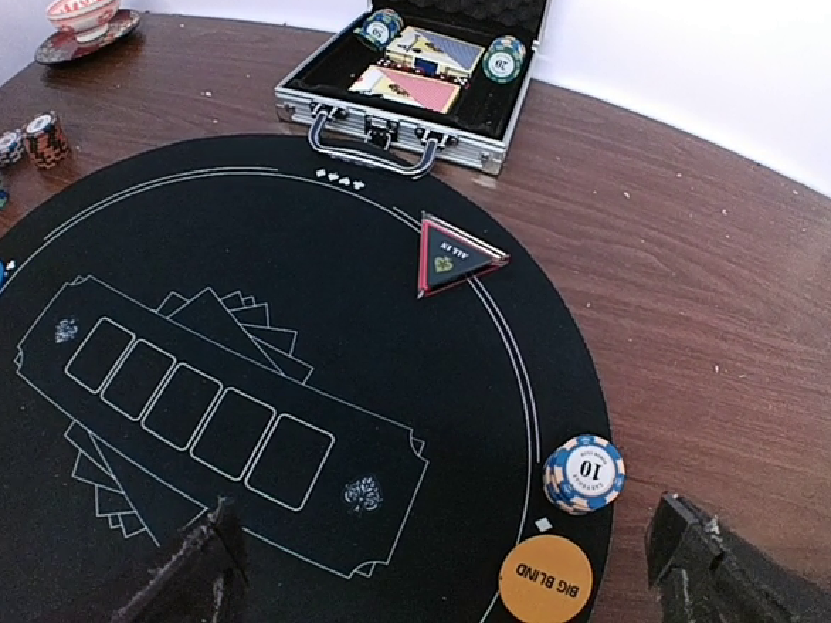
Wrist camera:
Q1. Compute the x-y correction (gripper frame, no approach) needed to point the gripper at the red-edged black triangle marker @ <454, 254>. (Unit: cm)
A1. 0.5 cm right, then 2.7 cm down.

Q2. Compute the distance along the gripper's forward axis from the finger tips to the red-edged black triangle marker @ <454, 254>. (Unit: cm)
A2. About 23.6 cm.

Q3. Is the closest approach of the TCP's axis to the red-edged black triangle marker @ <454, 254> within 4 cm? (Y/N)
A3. Y.

